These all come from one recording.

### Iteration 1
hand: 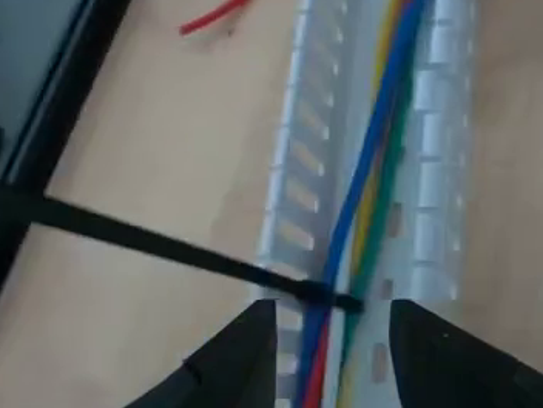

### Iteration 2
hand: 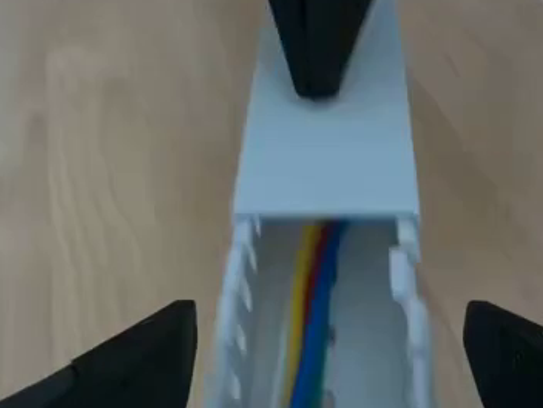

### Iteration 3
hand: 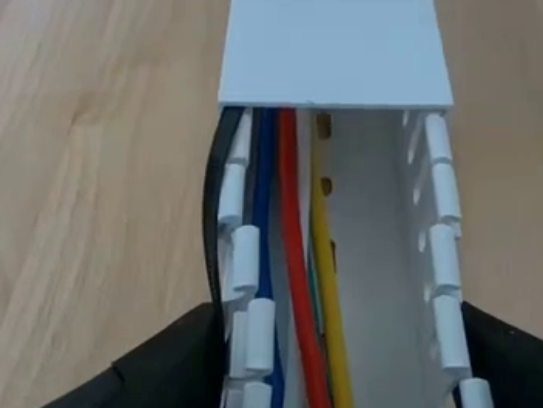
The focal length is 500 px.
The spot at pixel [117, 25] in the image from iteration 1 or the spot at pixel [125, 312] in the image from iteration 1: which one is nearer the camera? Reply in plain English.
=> The spot at pixel [125, 312] in the image from iteration 1 is nearer.
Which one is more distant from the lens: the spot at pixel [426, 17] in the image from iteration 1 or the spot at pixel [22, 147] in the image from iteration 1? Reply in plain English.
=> Looks like the spot at pixel [22, 147] in the image from iteration 1.
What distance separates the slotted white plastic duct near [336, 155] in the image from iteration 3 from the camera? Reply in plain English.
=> The depth is 16.3 centimetres.
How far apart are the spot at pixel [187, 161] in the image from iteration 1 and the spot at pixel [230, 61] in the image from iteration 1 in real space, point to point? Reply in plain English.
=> Approximately 5.4 centimetres.
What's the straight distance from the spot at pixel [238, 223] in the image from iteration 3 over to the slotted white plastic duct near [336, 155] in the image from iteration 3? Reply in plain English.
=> roughly 7.3 centimetres
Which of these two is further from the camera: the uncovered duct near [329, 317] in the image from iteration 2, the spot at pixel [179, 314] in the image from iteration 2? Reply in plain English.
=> The uncovered duct near [329, 317] in the image from iteration 2, I'd say.
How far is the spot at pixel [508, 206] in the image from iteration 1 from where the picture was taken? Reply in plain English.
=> It's 16.2 centimetres away.
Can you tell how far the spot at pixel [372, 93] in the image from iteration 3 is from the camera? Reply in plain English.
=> 10.7 centimetres or so.
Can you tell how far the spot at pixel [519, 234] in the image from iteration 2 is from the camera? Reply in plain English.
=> Estimated at 17.8 centimetres.
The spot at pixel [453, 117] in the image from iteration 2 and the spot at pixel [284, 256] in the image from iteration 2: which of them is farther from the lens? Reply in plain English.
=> the spot at pixel [453, 117] in the image from iteration 2
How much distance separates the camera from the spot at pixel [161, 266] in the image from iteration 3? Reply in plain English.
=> Depth: 14.4 centimetres.
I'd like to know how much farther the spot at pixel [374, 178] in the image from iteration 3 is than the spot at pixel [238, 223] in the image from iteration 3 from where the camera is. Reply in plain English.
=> The gap is 5.9 centimetres.
